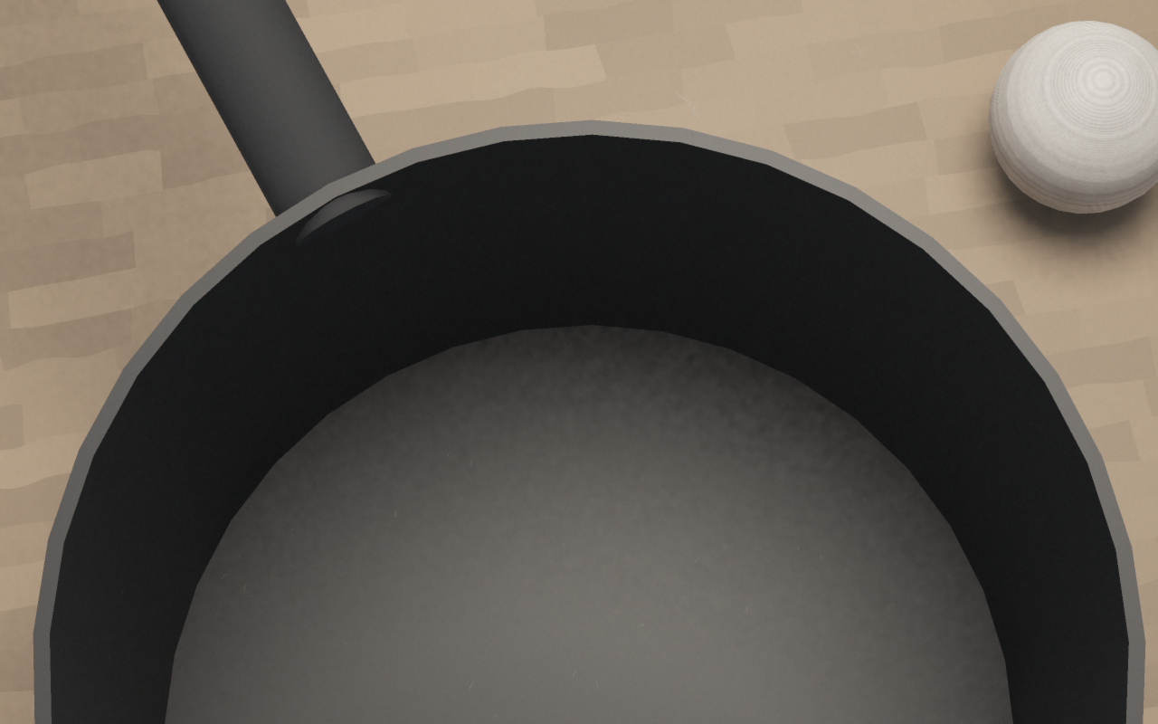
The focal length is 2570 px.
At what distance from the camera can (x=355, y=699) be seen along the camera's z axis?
0.570 metres

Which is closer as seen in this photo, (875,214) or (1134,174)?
(875,214)

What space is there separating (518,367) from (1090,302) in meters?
0.135

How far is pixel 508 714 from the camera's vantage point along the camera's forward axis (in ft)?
1.867

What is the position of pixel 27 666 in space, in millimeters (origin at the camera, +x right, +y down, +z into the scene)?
(-124, 68, 577)

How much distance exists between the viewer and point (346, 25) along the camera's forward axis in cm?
62.1

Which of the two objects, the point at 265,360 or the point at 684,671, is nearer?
the point at 265,360

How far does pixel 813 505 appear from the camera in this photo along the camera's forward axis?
1.911 ft

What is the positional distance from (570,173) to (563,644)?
120 millimetres

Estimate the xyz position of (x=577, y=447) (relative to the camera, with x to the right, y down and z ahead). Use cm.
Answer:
(0.0, 2.0, 58.7)

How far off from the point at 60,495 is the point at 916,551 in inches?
7.70

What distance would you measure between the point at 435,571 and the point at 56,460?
0.092 m

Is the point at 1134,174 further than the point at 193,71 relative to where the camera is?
No

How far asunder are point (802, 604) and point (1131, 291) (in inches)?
4.29

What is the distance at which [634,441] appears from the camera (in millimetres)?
587

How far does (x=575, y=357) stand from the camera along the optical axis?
59.3 cm

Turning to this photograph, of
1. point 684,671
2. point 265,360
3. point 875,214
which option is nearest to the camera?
point 875,214

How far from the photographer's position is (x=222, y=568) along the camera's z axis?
57.9 centimetres

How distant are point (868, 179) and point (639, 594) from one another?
0.115 m

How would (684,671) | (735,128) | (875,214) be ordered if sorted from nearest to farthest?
1. (875,214)
2. (684,671)
3. (735,128)

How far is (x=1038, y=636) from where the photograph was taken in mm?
536

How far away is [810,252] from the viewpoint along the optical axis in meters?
0.518

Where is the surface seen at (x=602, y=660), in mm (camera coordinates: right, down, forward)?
(5, 66, 572)
